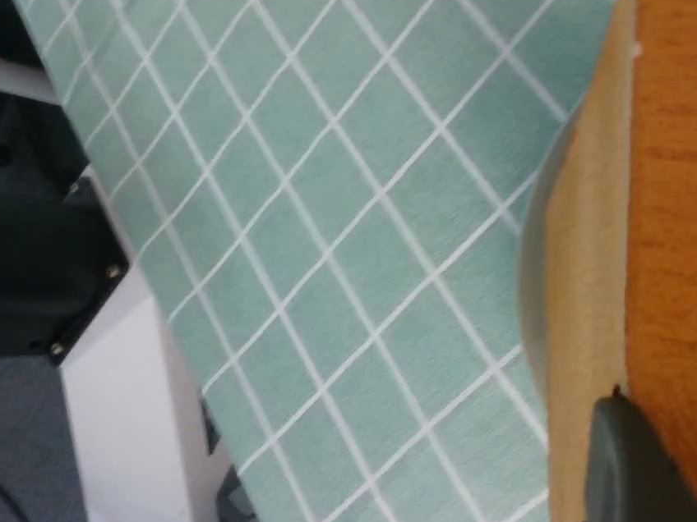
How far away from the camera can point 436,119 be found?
33.1cm

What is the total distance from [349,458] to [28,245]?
9.14 inches

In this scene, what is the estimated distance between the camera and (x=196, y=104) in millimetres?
446

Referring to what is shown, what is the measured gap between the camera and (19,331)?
46.7cm

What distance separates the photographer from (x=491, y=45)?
1.038 feet

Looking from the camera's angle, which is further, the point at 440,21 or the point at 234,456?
the point at 234,456

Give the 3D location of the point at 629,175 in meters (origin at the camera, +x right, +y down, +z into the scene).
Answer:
(0.039, -0.012, 0.103)

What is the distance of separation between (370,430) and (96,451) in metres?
0.28

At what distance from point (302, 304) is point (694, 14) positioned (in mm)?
279

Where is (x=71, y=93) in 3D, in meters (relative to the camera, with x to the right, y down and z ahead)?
(-0.195, -0.118, 0.542)

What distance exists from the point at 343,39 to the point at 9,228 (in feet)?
0.72

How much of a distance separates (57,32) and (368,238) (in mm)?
347

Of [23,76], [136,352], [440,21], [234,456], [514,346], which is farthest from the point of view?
[23,76]

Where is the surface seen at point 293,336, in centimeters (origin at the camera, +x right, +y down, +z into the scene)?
(-2.7, 3.8, 37.3)

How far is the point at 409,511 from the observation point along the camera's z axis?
0.32 metres

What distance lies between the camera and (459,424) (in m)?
0.31

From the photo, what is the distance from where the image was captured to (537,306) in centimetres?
24.8

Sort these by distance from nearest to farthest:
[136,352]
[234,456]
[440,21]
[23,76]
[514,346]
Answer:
1. [514,346]
2. [440,21]
3. [234,456]
4. [136,352]
5. [23,76]

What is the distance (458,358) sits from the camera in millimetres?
310

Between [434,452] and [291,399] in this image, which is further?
[291,399]

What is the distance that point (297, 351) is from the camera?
14.58 inches

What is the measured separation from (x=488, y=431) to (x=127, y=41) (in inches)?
14.07

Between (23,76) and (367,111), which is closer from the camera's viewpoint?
(367,111)
